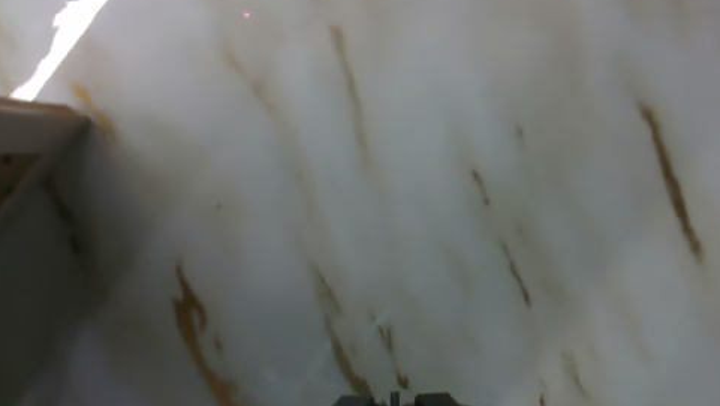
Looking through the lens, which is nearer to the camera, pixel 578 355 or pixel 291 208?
pixel 578 355

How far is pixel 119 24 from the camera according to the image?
41.2cm

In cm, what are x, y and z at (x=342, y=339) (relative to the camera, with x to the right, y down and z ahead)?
(-1.0, 7.7, 38.3)

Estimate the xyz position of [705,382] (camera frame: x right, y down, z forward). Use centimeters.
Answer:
(18.4, 9.6, 34.8)

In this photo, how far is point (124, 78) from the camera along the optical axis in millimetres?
410

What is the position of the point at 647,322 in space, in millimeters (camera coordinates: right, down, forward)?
(155, 64, 354)

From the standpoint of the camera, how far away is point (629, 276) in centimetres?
35.7

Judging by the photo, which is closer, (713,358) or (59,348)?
(713,358)

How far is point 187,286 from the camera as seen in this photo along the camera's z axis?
0.399 meters

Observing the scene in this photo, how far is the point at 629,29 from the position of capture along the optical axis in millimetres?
363

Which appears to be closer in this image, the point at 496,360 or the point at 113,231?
the point at 496,360

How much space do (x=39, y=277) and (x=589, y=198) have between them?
1.054 feet

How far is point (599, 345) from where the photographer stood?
0.358 metres

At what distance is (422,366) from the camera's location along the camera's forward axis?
14.74 inches

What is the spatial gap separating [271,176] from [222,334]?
0.314 ft

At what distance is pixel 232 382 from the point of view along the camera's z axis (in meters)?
0.393

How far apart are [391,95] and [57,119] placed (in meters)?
0.180

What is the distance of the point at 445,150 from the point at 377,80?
56mm

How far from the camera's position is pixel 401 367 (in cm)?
37.7

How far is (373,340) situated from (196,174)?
0.140 m

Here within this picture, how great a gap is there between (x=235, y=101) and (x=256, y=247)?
0.086 meters
